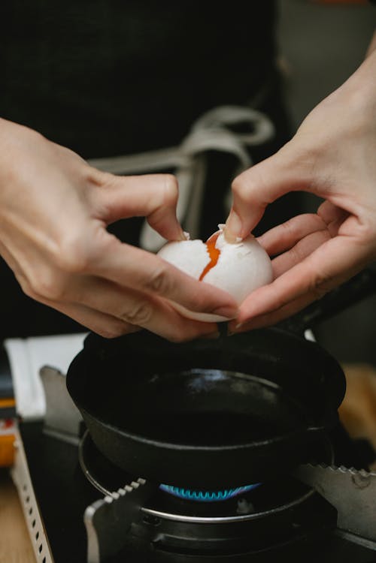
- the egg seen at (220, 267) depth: 48.9 centimetres.
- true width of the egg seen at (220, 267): 4.6 centimetres.
